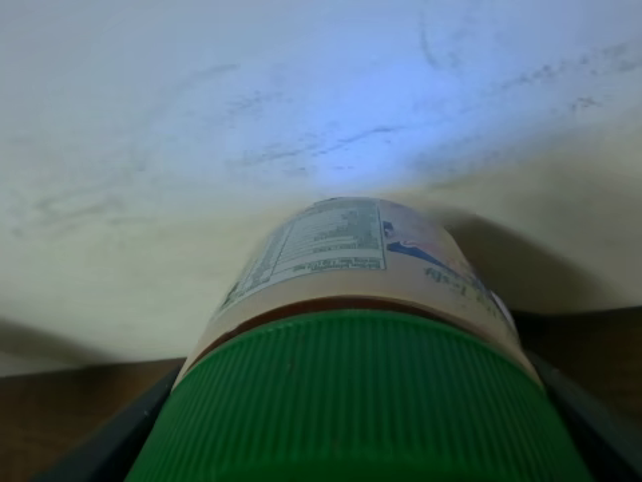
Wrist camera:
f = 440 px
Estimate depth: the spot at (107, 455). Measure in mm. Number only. 62
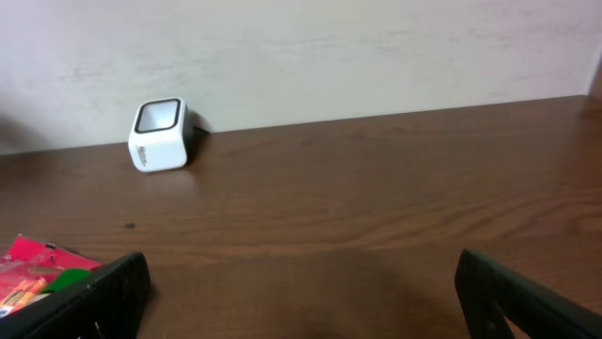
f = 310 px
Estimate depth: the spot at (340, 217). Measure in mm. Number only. 363
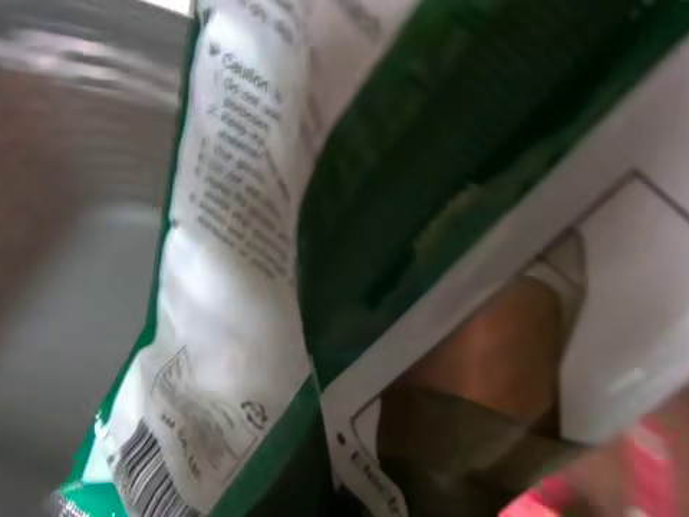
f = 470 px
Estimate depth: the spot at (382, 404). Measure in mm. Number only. 67
